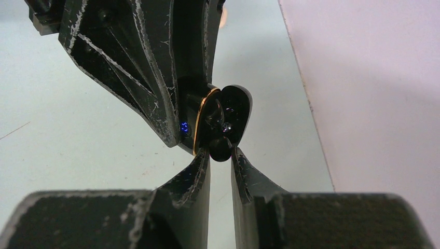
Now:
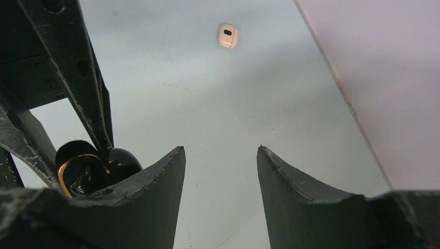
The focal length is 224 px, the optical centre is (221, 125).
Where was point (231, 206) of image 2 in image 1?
hidden
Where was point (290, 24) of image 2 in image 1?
[271, 17]
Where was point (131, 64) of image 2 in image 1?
hidden
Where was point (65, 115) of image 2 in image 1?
[22, 67]
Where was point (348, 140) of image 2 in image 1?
[305, 132]
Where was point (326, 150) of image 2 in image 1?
[288, 140]
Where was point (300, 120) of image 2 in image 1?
[271, 109]
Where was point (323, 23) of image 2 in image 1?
[299, 23]
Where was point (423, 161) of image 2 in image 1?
[358, 155]
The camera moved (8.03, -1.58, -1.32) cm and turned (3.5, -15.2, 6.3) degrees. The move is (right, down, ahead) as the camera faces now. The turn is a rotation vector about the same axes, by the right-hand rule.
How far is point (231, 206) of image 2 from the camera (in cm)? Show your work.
Match in image 1: hidden, so can't triangulate
Depth ≈ 44.0 cm
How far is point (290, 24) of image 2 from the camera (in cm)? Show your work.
Match in image 1: (271, 17)
Lens distortion: small
With the camera's turn undone = (271, 17) rotated by (-3.5, 15.2, -6.3) degrees = (323, 16)
Disparity in x = 323 - 290 = 33 px
Pixels from centre = 323 - 221 = 102 px
Depth = (focal length · move right - pixels from centre · move ahead) / disparity = (224 · 8.03 - 102 · (-1.32)) / 33 = (1798.72 - (-134.64)) / 33 = 1933.36 / 33 = 58.6 cm
